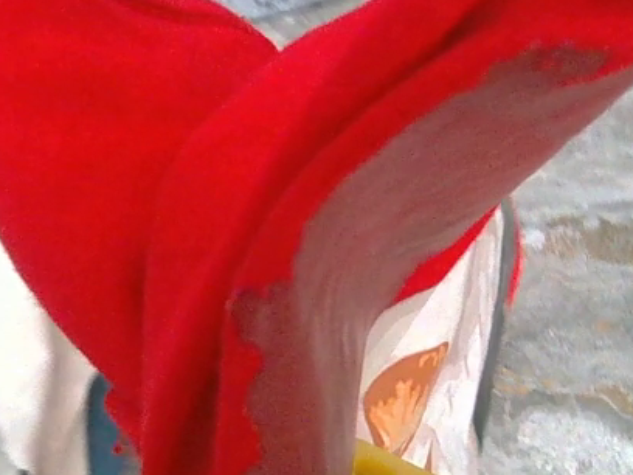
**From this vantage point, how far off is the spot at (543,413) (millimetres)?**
352

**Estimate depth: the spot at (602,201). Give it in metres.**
0.387

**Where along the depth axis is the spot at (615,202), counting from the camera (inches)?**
15.2

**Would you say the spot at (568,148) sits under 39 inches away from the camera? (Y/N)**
Y

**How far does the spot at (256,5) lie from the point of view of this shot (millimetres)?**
399

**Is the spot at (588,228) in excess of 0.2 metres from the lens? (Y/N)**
Y

